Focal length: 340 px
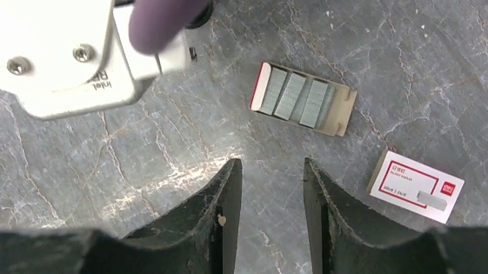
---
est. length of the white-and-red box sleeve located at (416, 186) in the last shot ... 71 millimeters
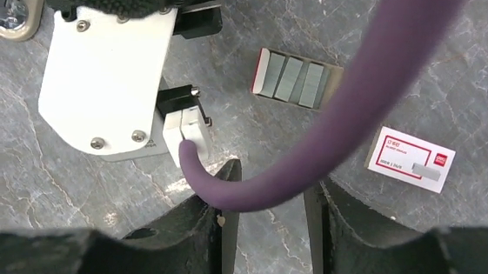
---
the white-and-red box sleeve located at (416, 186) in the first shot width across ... 39 millimeters
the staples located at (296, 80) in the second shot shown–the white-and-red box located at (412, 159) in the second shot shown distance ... 120 millimeters
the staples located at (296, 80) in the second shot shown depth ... 286 millimeters
